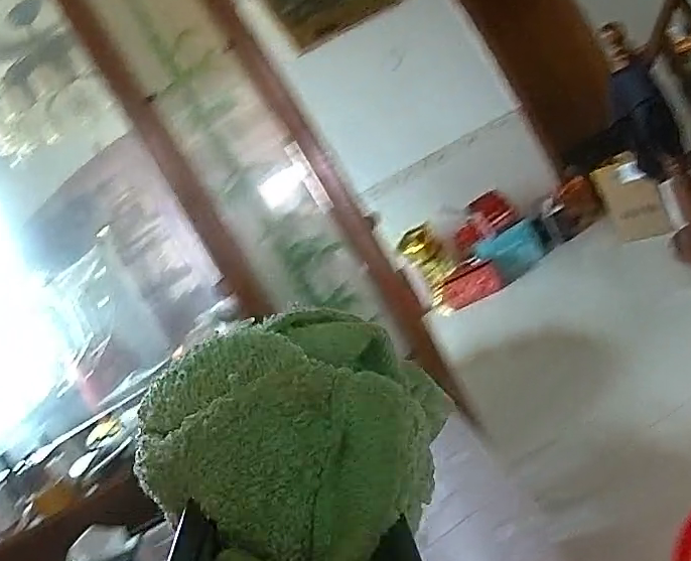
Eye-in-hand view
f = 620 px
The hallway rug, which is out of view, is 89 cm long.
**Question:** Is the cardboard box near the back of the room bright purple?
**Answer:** No, it's tan.

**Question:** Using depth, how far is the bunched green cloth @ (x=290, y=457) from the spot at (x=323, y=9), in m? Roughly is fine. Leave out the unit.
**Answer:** 4.8

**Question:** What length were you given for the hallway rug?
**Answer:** 89 cm

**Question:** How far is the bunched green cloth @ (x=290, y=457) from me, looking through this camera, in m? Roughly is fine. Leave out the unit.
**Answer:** 0.1

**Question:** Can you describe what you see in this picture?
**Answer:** A bunched green cloth is held up close in a gripper, with a tilted, blurry view of a room behind it showing a glass partition with wooden framing, colourful bags along a wall, a cardboard box and a person in dark clothing.

